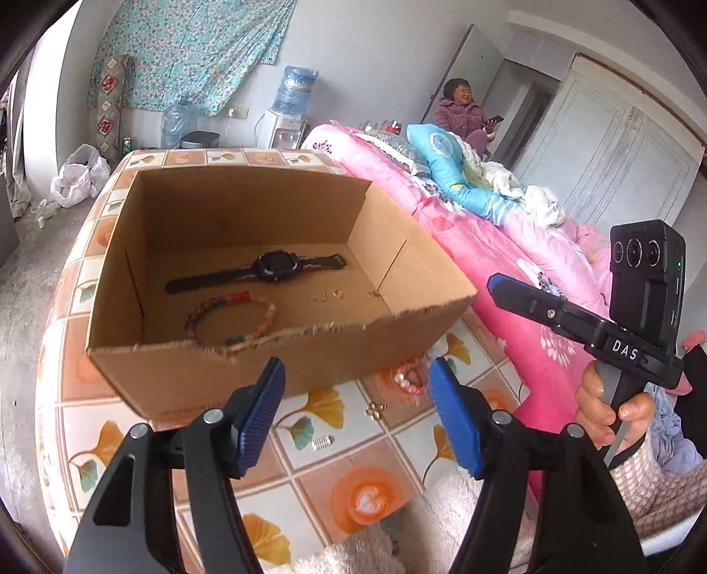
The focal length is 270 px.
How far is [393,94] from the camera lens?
1888 mm

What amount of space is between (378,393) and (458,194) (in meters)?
0.713

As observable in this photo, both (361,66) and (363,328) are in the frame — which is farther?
(361,66)

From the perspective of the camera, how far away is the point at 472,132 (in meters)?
1.597

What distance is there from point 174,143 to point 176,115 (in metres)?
0.194

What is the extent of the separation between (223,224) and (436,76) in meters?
2.696

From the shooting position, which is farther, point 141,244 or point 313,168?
point 313,168

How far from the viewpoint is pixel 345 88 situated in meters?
1.711

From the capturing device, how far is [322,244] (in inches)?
15.61

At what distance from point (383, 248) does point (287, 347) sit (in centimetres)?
23.1

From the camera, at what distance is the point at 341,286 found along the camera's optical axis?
1.143 ft

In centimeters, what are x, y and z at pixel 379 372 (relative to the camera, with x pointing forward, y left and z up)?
(28.0, -2.8, -8.0)

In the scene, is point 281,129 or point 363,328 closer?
point 363,328

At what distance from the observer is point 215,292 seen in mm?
270

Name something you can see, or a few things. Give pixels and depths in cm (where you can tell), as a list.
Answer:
- coloured bead bracelet (238, 298)
- person (460, 115): 161.7 cm
- pink bead bracelet (409, 382)
- black watch (269, 267): 30.7 cm
- small silver clip (322, 442): 20.7 cm
- open cardboard box (247, 212): 30.2 cm

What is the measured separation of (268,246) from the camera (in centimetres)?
35.2

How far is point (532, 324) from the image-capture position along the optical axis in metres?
0.414

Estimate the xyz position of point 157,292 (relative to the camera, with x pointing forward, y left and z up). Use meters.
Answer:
(0.240, 0.213, 0.005)
